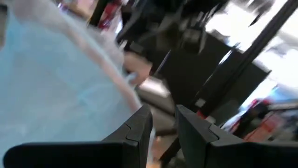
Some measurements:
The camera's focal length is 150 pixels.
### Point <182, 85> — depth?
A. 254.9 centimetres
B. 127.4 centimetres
A

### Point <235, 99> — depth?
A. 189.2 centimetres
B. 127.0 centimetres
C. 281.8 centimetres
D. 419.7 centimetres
C

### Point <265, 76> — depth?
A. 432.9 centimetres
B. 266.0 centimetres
B

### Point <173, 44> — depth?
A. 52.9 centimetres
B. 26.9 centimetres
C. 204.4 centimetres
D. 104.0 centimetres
B

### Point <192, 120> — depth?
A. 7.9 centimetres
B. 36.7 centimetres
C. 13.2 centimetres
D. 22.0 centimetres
A

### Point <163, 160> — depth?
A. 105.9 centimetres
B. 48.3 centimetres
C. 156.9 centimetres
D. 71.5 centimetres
D

